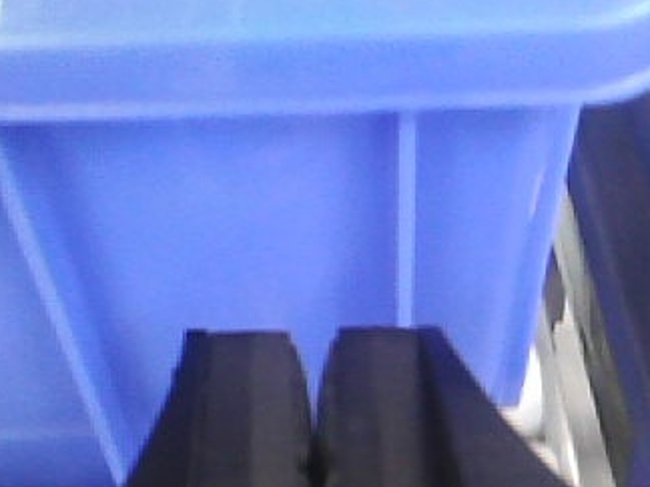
What's the distance to the bin wall @ <251, 261> from the camera position? A rough figure will do. 191 millimetres
How far from the camera would you say the point at <263, 461> is? A rough figure will do. 92 millimetres
What's the depth of the point at <434, 91> in this frame? A rough figure will do. 146 millimetres
Of the two, the point at <13, 355> and the point at <376, 429>, which is closest to the camera? the point at <376, 429>
Work out how far the point at <330, 233> is from the camera's viewpoint. A rough figure will do. 184 millimetres
So how far is the bin wall @ <251, 261> from the point at <263, 461>? A rough figure will do. 100 millimetres
